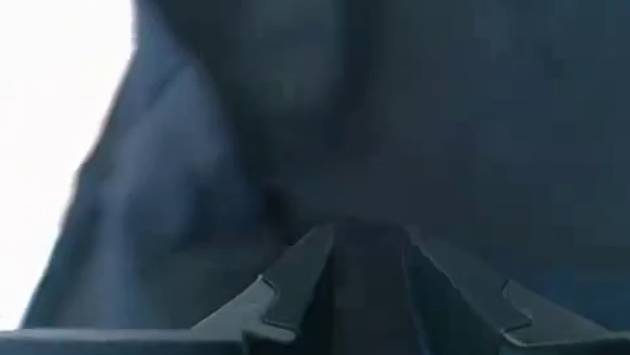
### In this picture, how far from the camera is the point at 31,275?
A. 292 mm B. 150 mm
B. 150 mm

### Give me the depth of the point at 85,203.
A. 300 mm B. 77 mm C. 152 mm D. 592 mm
C. 152 mm

### If I'm looking through this camera, how far away is the point at 530,11?
A. 151 mm B. 300 mm
A. 151 mm

### I'd like the distance from the camera to the point at 418,94.
A. 484 mm B. 270 mm C. 151 mm
C. 151 mm

### So how far away from us is the point at 559,55 in this picture?
A. 95 mm B. 145 mm
B. 145 mm

### Guess how far the point at 234,111 is from the lens.
A. 254 mm B. 159 mm
B. 159 mm

### need distance the point at 418,94 to the point at 530,11
A. 25 mm B. 12 mm C. 111 mm D. 52 mm
D. 52 mm

